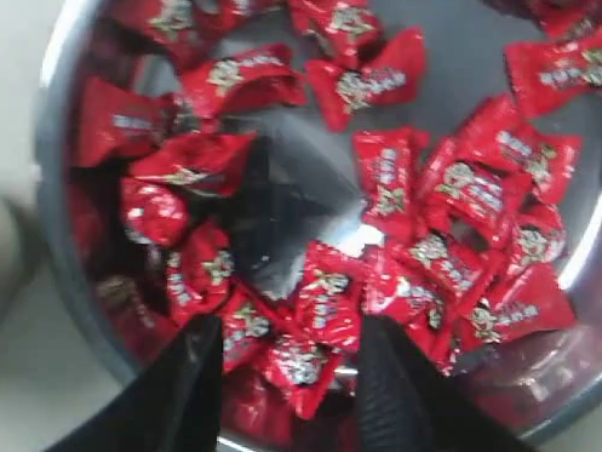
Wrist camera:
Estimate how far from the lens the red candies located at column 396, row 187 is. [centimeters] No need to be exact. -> approximately 22cm
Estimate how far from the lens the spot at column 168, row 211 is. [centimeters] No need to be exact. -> approximately 21cm
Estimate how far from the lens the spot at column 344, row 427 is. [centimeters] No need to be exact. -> approximately 23cm
